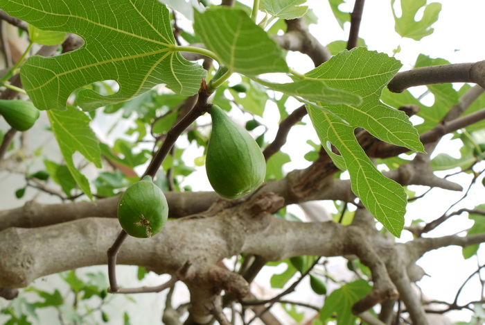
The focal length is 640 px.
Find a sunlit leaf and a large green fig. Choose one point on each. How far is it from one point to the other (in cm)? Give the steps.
Sunlit leaf: at (75, 141), depth ≈ 70.7 cm
Large green fig: at (233, 157), depth ≈ 46.7 cm
Offset across the image ≈ 17.8 cm
Depth offset = 70.7 - 46.7 = 24.0 cm
Distance = sqrt(offset across the image^2 + depth offset^2) = sqrt(17.8^2 + 24.0^2) = 29.9 cm
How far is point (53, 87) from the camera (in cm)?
52.4
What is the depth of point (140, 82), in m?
0.51
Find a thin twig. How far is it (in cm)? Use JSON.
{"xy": [113, 260], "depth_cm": 53.5}
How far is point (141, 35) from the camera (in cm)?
47.7
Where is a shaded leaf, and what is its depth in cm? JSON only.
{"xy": [371, 119], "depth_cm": 51.3}
